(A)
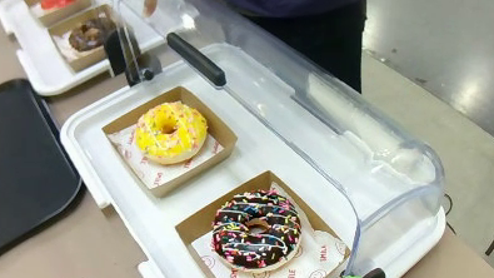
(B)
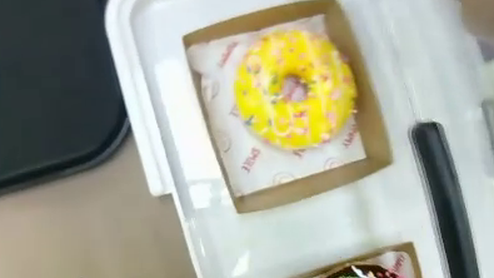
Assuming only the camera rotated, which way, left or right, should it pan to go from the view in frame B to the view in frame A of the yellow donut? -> right
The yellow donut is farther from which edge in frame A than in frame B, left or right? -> right
